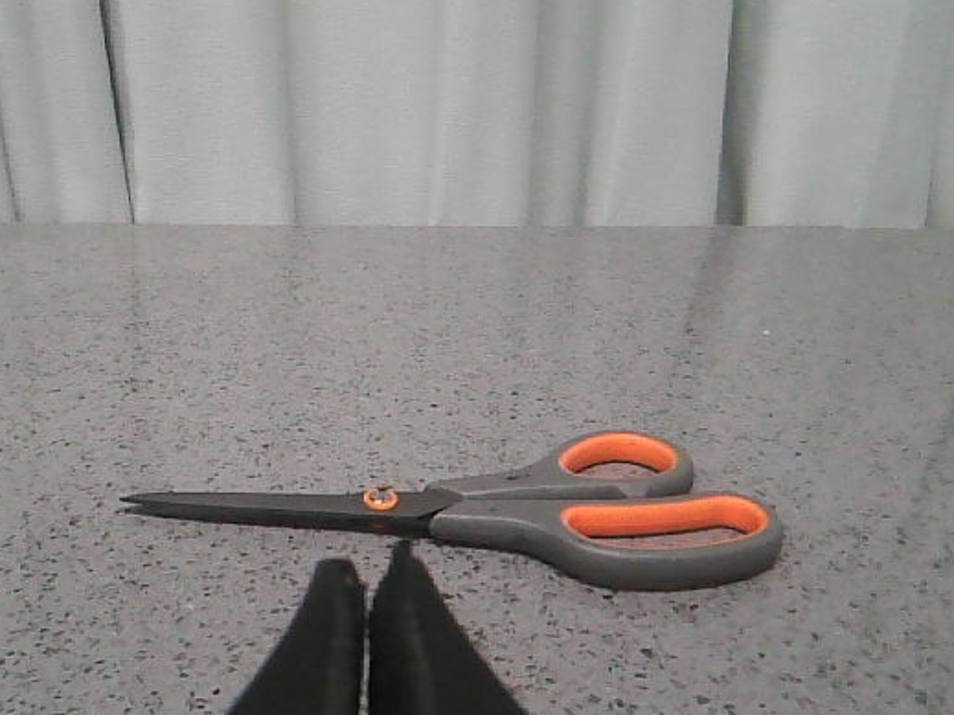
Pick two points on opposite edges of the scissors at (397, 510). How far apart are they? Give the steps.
True size ~ 19.8 cm
Edge pixels: (133, 510), (772, 510)
Size in the image = 772 - 133 = 639 px
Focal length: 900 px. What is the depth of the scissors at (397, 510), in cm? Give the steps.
Distance from the camera = focal length * true size / size in the image = 900 * 19.8 / 639 = 27.9 cm
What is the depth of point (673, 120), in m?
0.603
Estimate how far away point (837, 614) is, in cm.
25.1
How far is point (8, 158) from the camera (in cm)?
57.7
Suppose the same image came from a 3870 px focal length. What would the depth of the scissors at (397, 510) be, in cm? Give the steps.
Distance from the camera = focal length * true size / size in the image = 3870 * 19.8 / 639 = 119.9 cm
